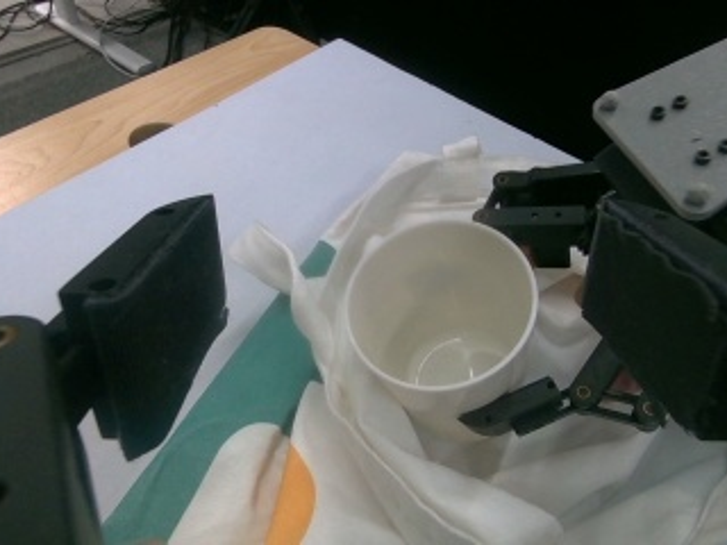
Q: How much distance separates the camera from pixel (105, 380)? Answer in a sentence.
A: It's 7.4 cm away.
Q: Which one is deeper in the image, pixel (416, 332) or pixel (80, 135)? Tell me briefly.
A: pixel (80, 135)
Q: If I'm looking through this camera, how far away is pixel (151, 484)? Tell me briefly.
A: Close to 22.8 cm.
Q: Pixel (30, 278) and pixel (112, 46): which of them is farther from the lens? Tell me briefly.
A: Pixel (112, 46), by depth.
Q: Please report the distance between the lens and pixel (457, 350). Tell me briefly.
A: Around 25.6 cm.
